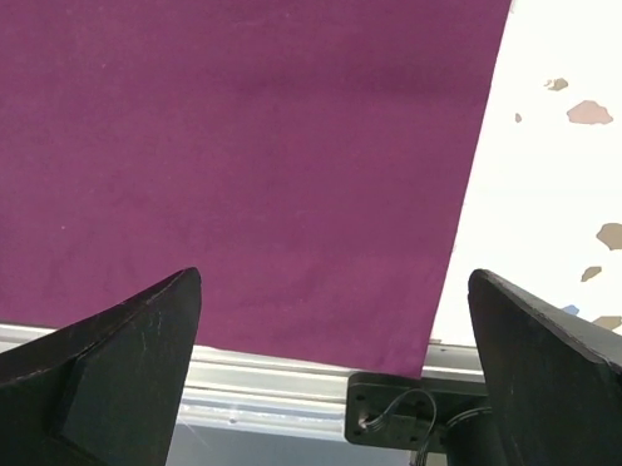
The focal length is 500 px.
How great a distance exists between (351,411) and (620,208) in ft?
0.701

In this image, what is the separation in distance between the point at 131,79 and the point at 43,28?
0.044m

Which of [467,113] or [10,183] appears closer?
[467,113]

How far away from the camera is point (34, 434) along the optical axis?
71 mm

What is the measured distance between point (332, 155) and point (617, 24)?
0.136m

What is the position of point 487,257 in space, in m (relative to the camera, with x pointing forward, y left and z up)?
(0.269, -0.098, -0.014)

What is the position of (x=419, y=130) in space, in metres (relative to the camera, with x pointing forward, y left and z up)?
(0.231, -0.052, 0.049)

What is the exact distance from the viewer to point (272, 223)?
27.3cm

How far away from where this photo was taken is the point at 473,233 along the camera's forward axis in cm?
26.1

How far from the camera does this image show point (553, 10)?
0.196 metres

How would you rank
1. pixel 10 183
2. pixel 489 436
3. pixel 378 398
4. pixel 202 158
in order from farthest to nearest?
pixel 378 398
pixel 489 436
pixel 10 183
pixel 202 158

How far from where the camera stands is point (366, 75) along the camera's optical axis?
0.723 ft

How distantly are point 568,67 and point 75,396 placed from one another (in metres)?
0.219

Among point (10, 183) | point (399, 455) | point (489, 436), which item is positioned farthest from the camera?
point (399, 455)

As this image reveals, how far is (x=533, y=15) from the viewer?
19.8 centimetres

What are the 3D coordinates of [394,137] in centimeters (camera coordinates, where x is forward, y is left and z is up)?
(23.5, -4.0, 4.6)

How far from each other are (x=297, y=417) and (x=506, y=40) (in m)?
0.290

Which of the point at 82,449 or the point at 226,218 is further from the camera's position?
the point at 226,218

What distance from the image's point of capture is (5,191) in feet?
0.938

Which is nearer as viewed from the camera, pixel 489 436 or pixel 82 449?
pixel 82 449

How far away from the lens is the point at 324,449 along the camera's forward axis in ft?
1.265

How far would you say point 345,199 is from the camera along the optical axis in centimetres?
25.8

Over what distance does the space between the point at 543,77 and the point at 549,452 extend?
0.567 ft
